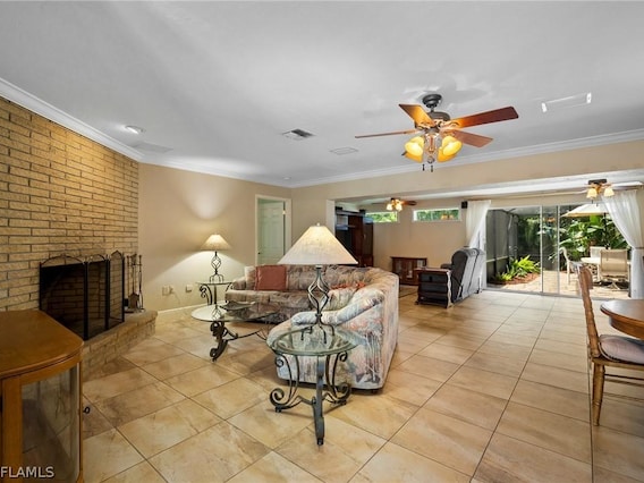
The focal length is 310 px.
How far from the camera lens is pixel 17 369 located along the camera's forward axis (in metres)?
1.28

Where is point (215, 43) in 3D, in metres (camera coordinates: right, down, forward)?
(-0.68, -1.29, 2.06)

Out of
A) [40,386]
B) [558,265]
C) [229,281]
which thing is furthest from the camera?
[558,265]

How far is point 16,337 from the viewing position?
1.61 m

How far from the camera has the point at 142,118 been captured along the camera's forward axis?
334 cm

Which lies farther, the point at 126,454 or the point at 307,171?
the point at 307,171

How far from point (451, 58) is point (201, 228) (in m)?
4.54

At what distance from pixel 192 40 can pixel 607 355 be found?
11.6ft

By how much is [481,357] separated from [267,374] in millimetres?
2305

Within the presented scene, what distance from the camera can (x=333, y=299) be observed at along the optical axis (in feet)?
9.91

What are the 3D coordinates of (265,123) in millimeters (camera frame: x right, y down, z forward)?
(-598, -1281, 3389)

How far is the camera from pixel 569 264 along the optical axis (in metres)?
6.75

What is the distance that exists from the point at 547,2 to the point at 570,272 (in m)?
7.21

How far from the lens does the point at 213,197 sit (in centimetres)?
559

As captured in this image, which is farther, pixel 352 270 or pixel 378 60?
pixel 352 270

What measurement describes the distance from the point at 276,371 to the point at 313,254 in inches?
59.4

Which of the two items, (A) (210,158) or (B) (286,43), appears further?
(A) (210,158)

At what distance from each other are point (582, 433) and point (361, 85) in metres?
3.00

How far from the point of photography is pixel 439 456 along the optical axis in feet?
6.07

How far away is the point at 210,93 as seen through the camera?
2743mm

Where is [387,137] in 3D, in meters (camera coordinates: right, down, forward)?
(0.81, -1.27, 3.77)

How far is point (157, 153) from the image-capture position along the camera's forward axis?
4629 millimetres

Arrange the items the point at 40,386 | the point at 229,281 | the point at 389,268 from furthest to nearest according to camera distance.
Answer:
the point at 389,268, the point at 229,281, the point at 40,386
